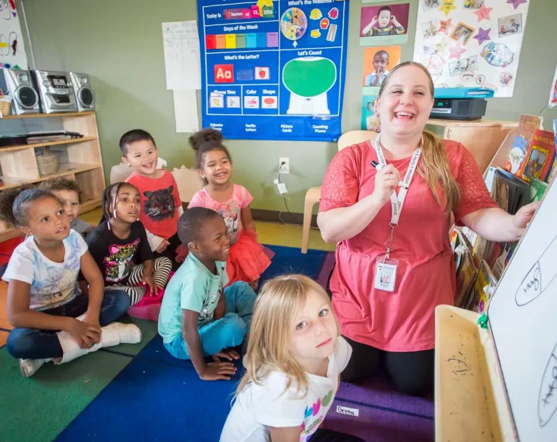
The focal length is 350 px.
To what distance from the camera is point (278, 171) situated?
9.93 feet

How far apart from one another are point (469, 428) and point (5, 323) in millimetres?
2038

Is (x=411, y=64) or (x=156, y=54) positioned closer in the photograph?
(x=411, y=64)

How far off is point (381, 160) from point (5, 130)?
3.57 meters

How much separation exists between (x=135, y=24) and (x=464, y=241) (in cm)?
313

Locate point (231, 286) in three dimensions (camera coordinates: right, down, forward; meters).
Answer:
(-0.24, 0.33, 1.78)

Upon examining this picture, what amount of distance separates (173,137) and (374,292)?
2.60 m

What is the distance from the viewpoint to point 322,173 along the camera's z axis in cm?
291

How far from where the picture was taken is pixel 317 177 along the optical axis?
2936 mm

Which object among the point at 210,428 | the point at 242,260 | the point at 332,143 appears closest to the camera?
the point at 210,428

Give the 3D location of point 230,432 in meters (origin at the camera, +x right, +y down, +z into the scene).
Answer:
(-0.12, 0.51, 0.85)

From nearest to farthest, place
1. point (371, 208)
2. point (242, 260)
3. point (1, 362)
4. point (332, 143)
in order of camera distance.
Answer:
point (371, 208) → point (1, 362) → point (242, 260) → point (332, 143)

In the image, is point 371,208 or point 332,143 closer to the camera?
point 371,208

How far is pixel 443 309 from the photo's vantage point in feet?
2.61

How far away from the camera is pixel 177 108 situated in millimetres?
3150

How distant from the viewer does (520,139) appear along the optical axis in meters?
1.36

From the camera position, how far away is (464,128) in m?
1.85

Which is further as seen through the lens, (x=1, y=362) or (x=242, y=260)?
(x=242, y=260)

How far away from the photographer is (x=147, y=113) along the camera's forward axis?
3277 millimetres

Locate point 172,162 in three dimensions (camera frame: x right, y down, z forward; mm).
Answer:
(-1007, -556, 3328)

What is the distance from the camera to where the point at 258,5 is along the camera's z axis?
2.66m

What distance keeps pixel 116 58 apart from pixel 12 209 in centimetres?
235

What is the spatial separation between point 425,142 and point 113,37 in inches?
124
